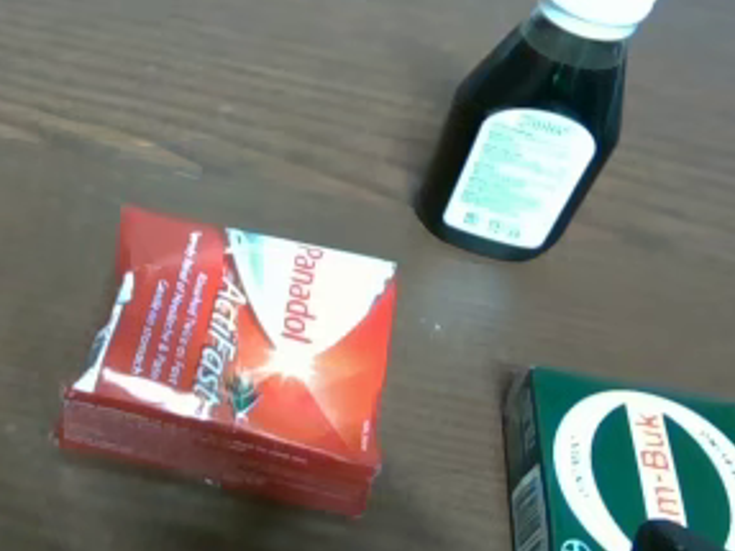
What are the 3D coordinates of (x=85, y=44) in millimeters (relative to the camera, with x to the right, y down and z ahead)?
(-121, -99, 341)

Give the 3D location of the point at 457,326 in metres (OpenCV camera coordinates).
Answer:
(0.028, 0.017, 0.288)

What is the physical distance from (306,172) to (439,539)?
0.479 feet

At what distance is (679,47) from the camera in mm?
439

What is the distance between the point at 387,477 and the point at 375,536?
0.019 meters

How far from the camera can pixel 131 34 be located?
353 millimetres

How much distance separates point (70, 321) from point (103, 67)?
5.20 inches

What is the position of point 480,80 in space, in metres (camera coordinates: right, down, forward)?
(0.034, -0.061, 0.273)

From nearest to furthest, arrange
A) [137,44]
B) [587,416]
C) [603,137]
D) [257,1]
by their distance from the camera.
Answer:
[587,416] < [603,137] < [137,44] < [257,1]

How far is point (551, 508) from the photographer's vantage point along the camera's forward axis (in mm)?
224

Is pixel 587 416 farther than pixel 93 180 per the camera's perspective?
No

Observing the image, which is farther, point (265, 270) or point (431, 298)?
point (431, 298)

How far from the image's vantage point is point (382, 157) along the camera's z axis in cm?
33.5

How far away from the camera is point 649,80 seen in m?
0.414

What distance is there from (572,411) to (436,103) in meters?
0.166

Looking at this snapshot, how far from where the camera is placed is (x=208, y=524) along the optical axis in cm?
22.1

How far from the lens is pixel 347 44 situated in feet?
1.250

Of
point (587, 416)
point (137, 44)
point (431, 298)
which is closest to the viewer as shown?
point (587, 416)

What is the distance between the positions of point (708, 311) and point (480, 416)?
0.343 feet

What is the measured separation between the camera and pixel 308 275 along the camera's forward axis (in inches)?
9.56

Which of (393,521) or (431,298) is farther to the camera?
(431,298)

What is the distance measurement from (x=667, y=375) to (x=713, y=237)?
0.079 m

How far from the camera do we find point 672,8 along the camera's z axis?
0.463 m
